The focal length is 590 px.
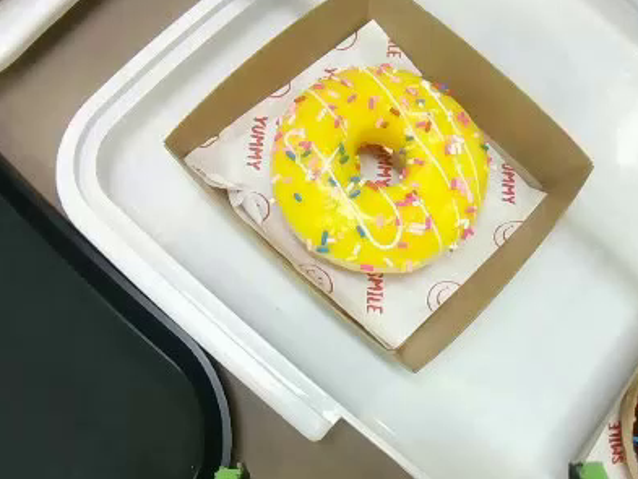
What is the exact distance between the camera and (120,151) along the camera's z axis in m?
0.262

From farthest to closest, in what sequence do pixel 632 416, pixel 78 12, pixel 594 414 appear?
1. pixel 78 12
2. pixel 594 414
3. pixel 632 416

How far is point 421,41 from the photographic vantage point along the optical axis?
27.1cm

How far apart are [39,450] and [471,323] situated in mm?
207

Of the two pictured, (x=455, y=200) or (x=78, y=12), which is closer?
(x=455, y=200)

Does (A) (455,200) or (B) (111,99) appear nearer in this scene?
(A) (455,200)

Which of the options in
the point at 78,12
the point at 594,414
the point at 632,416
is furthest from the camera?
the point at 78,12

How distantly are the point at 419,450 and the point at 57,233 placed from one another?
19.1 cm

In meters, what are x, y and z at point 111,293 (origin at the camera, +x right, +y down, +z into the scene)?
(-0.095, 0.023, 0.255)

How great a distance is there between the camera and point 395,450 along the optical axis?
8.93 inches

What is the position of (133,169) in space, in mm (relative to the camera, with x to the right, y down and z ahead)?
(-86, -33, 263)

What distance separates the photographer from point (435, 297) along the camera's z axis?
24.9cm

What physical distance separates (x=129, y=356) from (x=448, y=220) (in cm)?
15.2

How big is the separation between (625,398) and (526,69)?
176mm

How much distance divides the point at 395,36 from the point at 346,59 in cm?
2.7

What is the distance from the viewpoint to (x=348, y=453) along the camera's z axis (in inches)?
9.56

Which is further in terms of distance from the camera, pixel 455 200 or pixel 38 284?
pixel 38 284

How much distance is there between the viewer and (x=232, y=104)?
0.863ft

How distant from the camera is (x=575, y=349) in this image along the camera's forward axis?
0.248m

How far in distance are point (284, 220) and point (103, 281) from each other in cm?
8.8

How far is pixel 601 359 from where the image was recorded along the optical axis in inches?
9.71

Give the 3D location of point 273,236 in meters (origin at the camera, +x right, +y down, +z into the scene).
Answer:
(-0.019, -0.002, 0.249)

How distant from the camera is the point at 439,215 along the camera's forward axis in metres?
0.233
